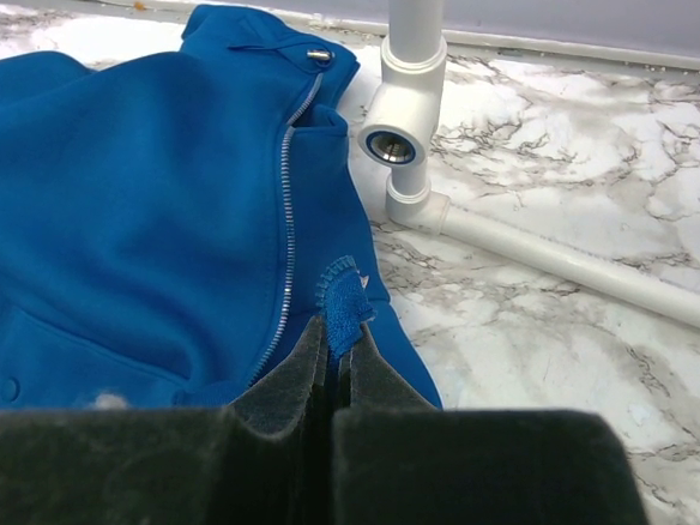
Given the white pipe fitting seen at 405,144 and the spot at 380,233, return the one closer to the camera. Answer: the white pipe fitting seen at 405,144
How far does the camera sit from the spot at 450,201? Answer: ~36.6 centimetres
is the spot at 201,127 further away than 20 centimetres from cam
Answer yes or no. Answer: yes
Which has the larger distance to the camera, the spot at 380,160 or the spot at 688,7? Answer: the spot at 688,7
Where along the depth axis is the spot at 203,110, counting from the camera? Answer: ~30.1 centimetres
